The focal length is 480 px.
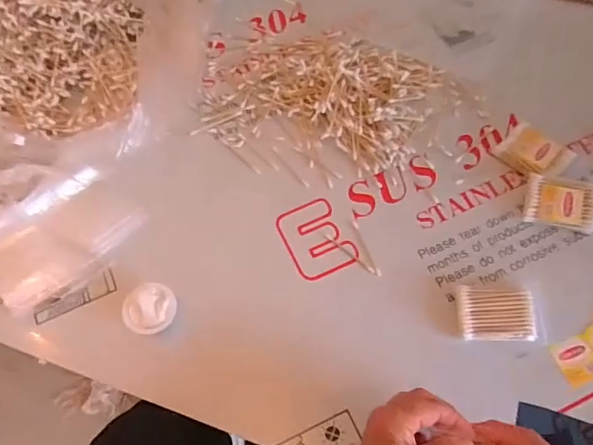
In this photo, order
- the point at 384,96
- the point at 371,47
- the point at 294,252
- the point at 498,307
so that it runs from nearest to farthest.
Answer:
the point at 498,307 → the point at 294,252 → the point at 384,96 → the point at 371,47

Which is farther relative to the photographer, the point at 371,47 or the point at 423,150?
the point at 371,47

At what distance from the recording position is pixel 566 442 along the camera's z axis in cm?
43.5

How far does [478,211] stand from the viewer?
21.81 inches

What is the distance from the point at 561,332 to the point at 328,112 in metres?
0.354

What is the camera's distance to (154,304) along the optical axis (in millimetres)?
488

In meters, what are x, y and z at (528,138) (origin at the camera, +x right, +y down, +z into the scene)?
(0.271, -0.097, 0.575)

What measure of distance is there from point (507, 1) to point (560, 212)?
1.160 ft

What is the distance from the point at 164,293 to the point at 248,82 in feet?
1.026

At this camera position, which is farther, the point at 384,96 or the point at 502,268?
the point at 384,96

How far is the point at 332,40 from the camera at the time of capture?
2.235 ft

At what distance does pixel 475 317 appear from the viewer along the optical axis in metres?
0.482

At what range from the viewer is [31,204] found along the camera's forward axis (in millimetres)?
559

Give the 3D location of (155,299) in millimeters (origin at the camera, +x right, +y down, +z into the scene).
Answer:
(-145, 79, 490)

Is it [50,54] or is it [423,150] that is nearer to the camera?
[423,150]

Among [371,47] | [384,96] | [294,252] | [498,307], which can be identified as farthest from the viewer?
[371,47]

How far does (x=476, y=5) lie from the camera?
713 millimetres

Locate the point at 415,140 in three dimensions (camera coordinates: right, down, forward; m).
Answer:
(0.145, -0.098, 0.597)

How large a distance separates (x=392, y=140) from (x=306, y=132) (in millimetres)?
106

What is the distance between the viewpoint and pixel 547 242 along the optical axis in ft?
1.743

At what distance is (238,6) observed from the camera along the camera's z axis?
0.727 meters

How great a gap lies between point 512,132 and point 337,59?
235mm

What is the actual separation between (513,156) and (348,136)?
190 millimetres
